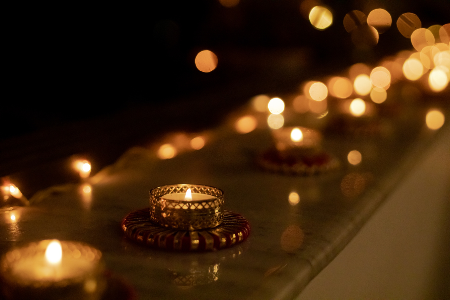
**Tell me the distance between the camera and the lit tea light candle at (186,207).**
45 cm

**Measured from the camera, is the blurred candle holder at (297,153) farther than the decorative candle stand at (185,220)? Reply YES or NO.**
YES

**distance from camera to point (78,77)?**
73 cm

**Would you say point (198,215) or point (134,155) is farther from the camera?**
point (134,155)

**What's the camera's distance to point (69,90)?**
72 cm

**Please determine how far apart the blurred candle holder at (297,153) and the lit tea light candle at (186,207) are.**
23 cm

